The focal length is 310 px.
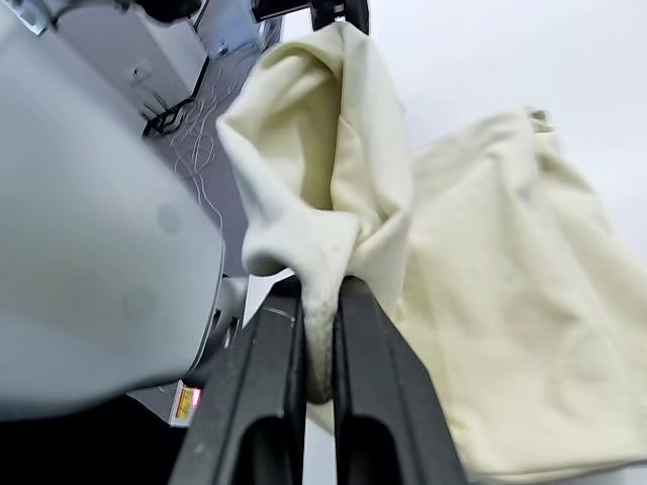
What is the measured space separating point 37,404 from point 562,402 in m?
0.256

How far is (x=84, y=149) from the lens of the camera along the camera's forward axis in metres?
0.169

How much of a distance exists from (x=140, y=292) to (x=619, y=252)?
0.868ft

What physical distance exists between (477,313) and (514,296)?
0.021 meters

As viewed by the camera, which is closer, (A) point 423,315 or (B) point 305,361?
(B) point 305,361

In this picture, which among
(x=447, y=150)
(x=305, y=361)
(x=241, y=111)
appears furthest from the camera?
(x=447, y=150)

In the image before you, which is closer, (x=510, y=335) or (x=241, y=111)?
(x=241, y=111)

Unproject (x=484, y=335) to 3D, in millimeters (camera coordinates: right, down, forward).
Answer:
(89, 42, 169)

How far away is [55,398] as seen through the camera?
0.159 metres

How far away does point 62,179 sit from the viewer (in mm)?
157

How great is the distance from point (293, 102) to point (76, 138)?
5.18 inches

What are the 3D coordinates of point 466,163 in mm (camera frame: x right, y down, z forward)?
(105, -70, 225)

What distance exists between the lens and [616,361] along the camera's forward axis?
13.5cm

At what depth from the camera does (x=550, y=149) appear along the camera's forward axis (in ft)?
0.672

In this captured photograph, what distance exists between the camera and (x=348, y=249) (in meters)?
0.088

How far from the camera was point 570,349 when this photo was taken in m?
0.144

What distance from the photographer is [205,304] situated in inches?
8.80

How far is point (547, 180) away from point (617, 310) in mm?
91

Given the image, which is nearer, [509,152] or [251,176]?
[251,176]

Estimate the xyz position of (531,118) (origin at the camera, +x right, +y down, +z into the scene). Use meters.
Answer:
(0.152, -0.103, 0.225)

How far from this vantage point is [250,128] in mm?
118

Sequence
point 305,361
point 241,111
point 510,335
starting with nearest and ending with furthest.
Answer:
1. point 305,361
2. point 241,111
3. point 510,335

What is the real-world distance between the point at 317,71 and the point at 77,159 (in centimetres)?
13.9
